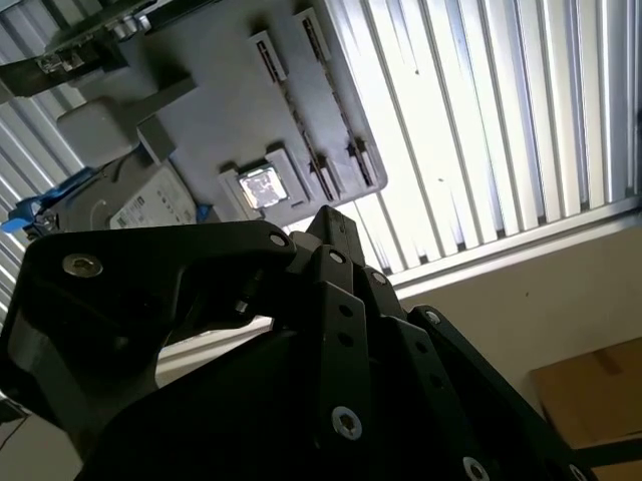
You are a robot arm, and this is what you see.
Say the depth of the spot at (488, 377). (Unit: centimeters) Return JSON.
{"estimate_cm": 9}

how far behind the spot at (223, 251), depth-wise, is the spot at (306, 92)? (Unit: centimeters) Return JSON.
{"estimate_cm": 22}

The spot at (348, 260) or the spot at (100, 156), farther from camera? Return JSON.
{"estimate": "spot at (100, 156)"}

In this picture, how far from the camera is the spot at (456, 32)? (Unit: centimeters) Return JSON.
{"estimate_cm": 30}

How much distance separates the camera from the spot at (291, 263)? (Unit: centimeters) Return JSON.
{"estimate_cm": 11}

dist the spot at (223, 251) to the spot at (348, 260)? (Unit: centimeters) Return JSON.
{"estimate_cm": 4}

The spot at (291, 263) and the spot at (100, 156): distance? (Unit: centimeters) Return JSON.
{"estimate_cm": 15}

